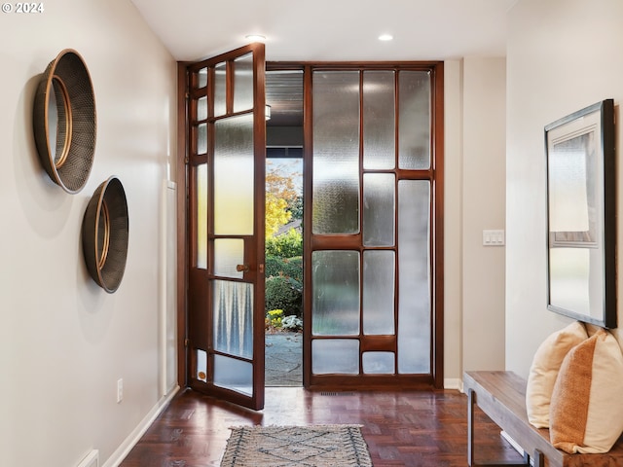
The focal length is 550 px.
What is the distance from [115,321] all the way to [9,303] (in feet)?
3.37

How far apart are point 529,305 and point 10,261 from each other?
94.4 inches

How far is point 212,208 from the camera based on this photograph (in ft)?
12.9

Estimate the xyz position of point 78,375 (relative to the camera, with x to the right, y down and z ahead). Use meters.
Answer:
(-0.97, 0.59, 2.26)

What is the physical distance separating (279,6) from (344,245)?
1.80m

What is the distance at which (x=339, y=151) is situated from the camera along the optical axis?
420cm

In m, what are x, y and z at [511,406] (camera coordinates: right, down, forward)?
(0.85, 0.73, 2.32)

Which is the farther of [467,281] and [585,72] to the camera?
[467,281]

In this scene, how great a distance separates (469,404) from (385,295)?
5.05 ft

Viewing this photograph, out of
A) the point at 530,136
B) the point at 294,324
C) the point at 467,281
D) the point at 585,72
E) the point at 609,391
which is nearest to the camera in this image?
the point at 609,391

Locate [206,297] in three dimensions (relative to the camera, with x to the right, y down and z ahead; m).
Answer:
(-0.76, 0.47, 3.99)

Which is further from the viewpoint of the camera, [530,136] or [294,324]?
[294,324]

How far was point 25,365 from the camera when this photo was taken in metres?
1.83

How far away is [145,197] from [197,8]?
113 cm

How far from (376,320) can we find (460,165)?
133cm

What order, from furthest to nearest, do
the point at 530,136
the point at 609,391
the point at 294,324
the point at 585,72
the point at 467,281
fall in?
the point at 294,324 → the point at 467,281 → the point at 530,136 → the point at 585,72 → the point at 609,391

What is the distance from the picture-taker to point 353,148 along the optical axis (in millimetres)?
4195

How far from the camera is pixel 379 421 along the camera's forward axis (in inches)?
134

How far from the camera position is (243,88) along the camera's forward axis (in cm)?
374

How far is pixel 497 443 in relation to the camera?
3078 millimetres

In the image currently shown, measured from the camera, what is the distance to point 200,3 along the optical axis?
3045 millimetres

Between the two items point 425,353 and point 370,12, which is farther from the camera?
point 425,353

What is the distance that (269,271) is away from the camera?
8312 millimetres
